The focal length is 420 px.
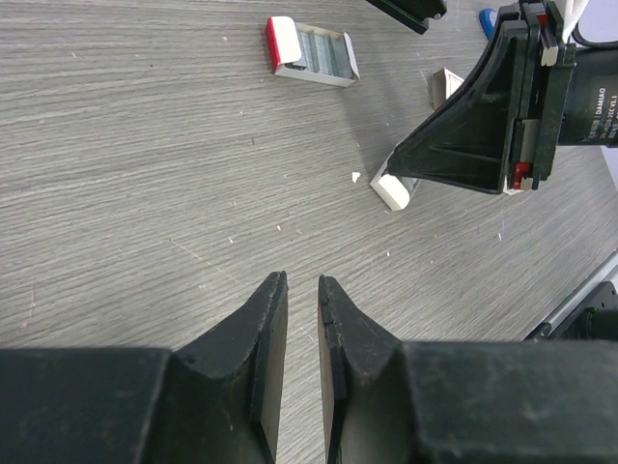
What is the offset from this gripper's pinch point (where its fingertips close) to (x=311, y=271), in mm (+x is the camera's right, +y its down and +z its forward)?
(4, 7, 122)

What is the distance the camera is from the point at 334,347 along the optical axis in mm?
82

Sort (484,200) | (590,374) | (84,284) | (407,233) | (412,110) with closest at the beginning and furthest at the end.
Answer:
(590,374) < (84,284) < (407,233) < (412,110) < (484,200)

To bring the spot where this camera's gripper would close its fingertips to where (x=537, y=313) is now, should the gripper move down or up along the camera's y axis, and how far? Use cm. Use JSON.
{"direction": "down", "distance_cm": 6.3}

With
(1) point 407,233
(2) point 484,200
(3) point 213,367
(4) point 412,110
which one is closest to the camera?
(3) point 213,367

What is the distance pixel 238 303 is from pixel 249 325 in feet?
0.477

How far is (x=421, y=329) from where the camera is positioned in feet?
1.039

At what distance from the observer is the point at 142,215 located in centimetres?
21.8

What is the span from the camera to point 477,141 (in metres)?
0.267

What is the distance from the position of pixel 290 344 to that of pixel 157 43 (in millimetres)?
196

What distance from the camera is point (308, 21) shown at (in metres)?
0.325

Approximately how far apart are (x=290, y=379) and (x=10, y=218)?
16.5 centimetres

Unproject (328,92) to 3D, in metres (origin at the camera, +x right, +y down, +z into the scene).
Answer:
(0.015, -0.107, 0.319)

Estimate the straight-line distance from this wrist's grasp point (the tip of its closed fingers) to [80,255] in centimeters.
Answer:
11.7

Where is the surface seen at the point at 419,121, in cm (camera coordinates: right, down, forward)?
(10.0, -10.0, 37.6)

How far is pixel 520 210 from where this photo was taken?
0.444 m

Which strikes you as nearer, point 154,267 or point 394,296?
point 154,267

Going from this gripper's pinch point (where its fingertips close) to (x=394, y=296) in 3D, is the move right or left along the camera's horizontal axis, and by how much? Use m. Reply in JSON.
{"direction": "right", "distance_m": 0.066}

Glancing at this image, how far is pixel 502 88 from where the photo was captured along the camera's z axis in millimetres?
240

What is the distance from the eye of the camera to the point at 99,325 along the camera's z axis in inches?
7.67

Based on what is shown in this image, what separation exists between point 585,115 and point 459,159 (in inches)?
2.91

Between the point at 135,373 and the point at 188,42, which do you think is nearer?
the point at 135,373

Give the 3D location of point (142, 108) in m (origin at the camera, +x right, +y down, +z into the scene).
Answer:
(-0.093, -0.069, 0.232)

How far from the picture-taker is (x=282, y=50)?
0.918 feet

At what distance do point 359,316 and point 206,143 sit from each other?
181 mm

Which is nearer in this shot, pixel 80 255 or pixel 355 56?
pixel 80 255
